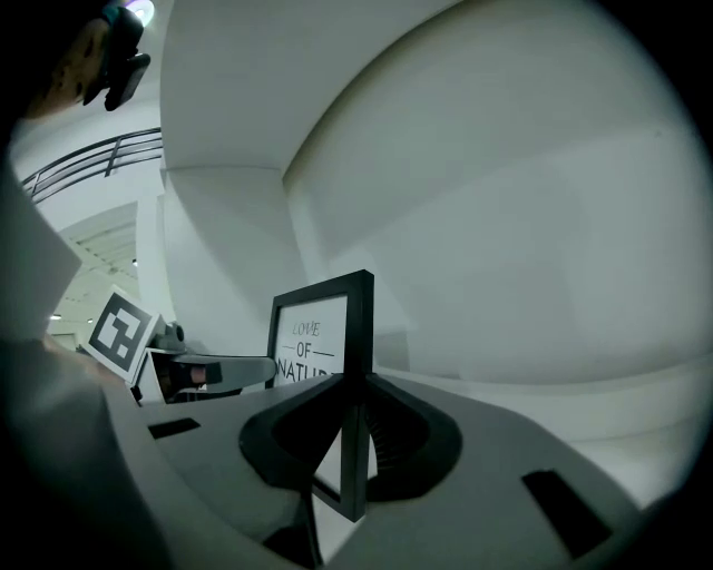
90 millimeters — is point (x=484, y=307) closer than that to the camera?
=> no
Looking at this photo, is point (x=501, y=200) or point (x=461, y=252) farther from where the picture was taken?
=> point (x=461, y=252)
Point (x=399, y=334) is how far from the camera (millimeters)? Just the number.
=> 233
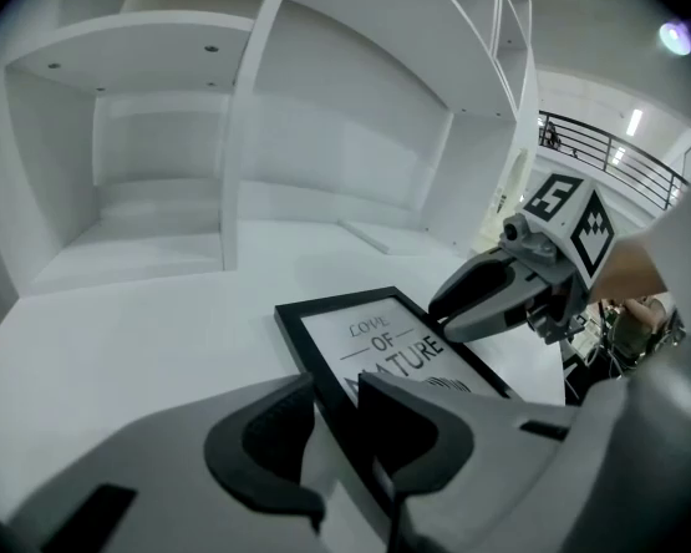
770 millimeters — is point (x=284, y=241) closer than that to the camera?
=> yes
Looking at this photo, is point (x=504, y=202) or point (x=386, y=141) farther from where the picture was taken?
=> point (x=504, y=202)
Point (x=262, y=355) is how far from the camera (millimeters)? Just the number.
=> 119
